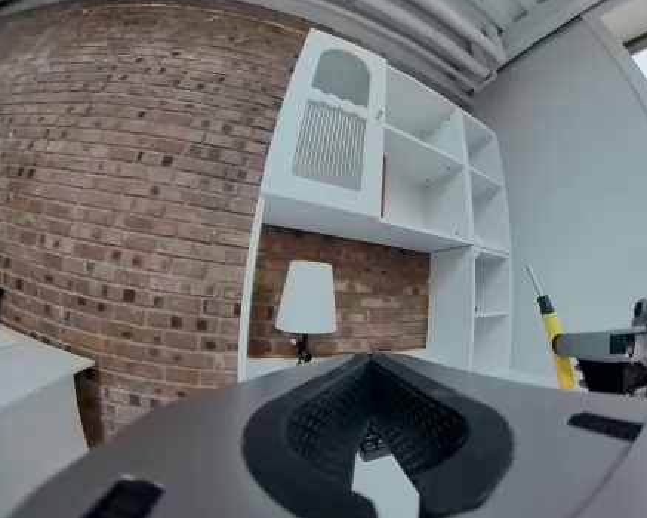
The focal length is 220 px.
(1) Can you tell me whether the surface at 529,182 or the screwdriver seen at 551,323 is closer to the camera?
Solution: Looks like the screwdriver seen at 551,323.
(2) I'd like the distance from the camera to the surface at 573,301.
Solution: Approximately 0.642 meters.
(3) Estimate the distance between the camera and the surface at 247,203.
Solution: Roughly 0.785 meters from the viewpoint.
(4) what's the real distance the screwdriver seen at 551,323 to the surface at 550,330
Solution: My estimate is 0.009 meters.
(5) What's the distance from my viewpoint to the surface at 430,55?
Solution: 0.968 meters, roughly.
